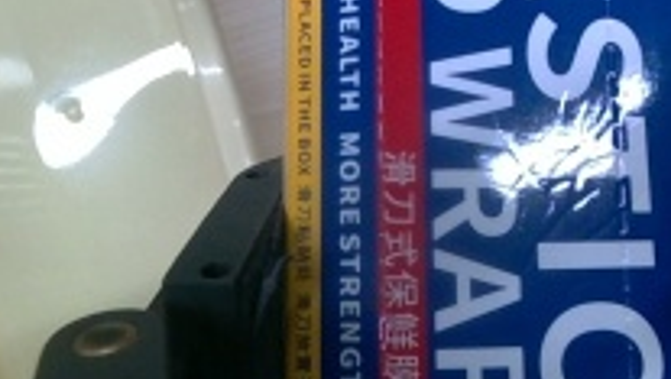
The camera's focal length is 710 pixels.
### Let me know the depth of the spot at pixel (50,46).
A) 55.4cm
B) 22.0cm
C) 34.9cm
C

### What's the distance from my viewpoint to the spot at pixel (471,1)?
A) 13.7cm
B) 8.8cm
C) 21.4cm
B

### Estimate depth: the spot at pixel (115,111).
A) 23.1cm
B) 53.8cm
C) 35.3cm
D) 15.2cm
C

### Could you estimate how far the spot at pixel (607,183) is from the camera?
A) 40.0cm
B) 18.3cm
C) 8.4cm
C

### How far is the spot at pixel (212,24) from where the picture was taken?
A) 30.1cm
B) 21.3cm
B

